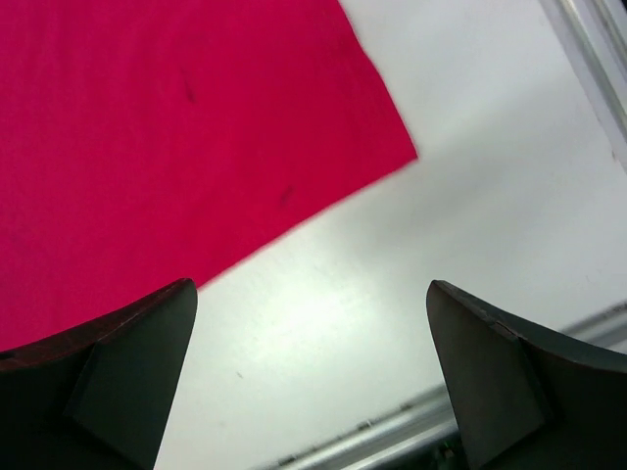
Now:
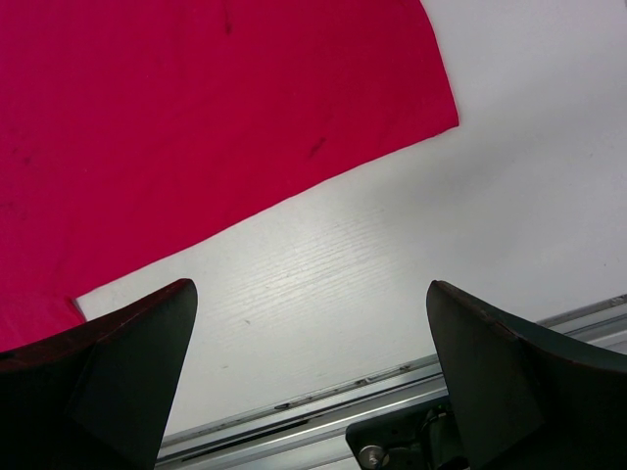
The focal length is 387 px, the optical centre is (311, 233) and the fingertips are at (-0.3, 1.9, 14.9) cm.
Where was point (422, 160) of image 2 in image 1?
[388, 193]
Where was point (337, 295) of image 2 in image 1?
[326, 339]
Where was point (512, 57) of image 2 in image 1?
[458, 91]
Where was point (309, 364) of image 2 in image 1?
[307, 413]
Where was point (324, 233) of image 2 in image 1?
[304, 277]
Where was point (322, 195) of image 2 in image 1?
[296, 239]
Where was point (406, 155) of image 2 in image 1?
[371, 191]
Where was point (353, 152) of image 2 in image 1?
[320, 194]
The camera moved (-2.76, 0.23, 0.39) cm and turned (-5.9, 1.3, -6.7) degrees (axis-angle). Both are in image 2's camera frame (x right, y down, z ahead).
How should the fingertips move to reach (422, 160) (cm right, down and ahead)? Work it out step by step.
Match in image 1: (388, 193)
Lens distortion: small
With the camera's turn undone = (388, 193) rotated by (5.9, -1.3, 6.7) degrees = (387, 161)
Parallax in x = 387 - 422 = -35 px
Pixels from centre = 387 - 311 = 76 px
Depth = (focal length * move right - pixels from centre * move ahead) / parallax = (387 * (-2.76) - 76 * 0.39) / (-35) = (-1068.12 - 29.64) / (-35) = -1097.76 / (-35) = 31.4 cm
Right of the camera = (x - centre x) * depth / focal length = (422 - 311) * 31.4 / 387 = 9.0 cm
Down from the camera = (y - centre y) * depth / focal length = (160 - 233) * 31.4 / 387 = -5.9 cm
Offset = (right, down, depth) - fingertips = (9.0, -5.9, 31.4) - (-0.3, 1.9, 14.9) = (9.3, -7.8, 16.5) cm
Between the fingers? no
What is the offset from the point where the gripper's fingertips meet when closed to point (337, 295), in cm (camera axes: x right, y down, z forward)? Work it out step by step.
Match in image 1: (326, 339)
Lens distortion: small
With the camera's turn undone = (326, 339) rotated by (5.9, -1.3, 6.7) degrees = (307, 298)
Parallax in x = 307 - 337 = -30 px
Pixels from centre = 307 - 311 = -4 px
Depth = (focal length * move right - pixels from centre * move ahead) / parallax = (387 * (-2.76) - (-4) * 0.39) / (-30) = (-1068.12 - (-1.56)) / (-30) = -1066.56 / (-30) = 35.6 cm
Right of the camera = (x - centre x) * depth / focal length = (337 - 311) * 35.6 / 387 = 2.4 cm
Down from the camera = (y - centre y) * depth / focal length = (295 - 233) * 35.6 / 387 = 5.7 cm
Offset = (right, down, depth) - fingertips = (2.4, 5.7, 35.6) - (-0.3, 1.9, 14.9) = (2.7, 3.8, 20.7) cm
Between the fingers? no
